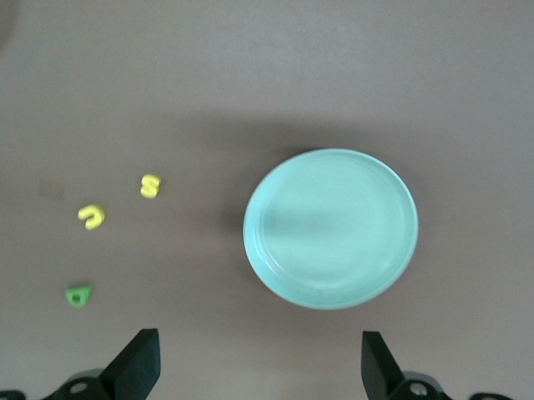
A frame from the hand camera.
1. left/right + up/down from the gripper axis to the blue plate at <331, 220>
right by 2.6 inches, up by 1.0 inches
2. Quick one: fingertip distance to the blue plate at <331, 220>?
10.2 inches
